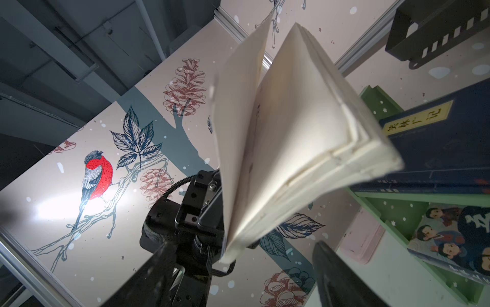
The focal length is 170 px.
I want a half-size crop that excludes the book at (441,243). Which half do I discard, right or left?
right
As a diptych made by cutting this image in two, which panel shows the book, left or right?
right
